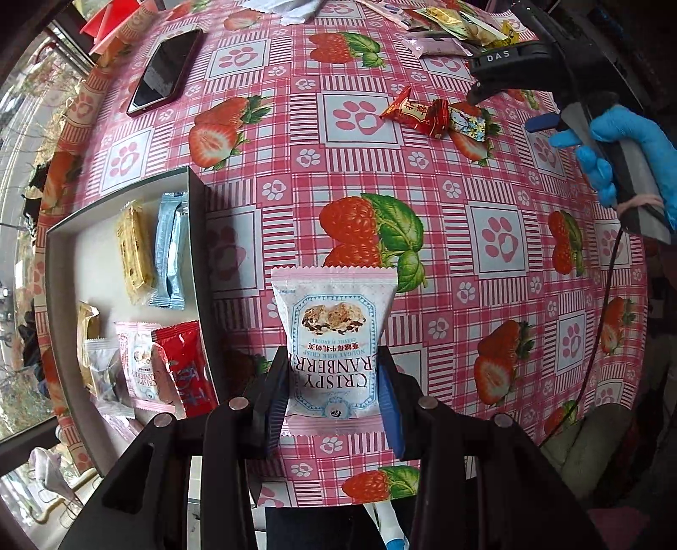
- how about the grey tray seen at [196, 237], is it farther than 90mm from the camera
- Yes.
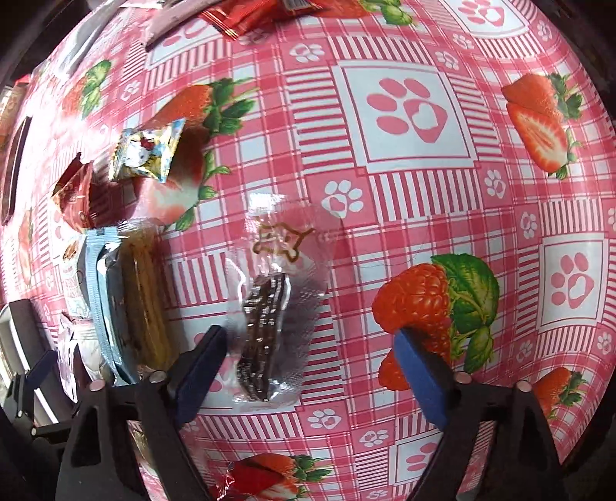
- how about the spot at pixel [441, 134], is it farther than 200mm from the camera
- No.
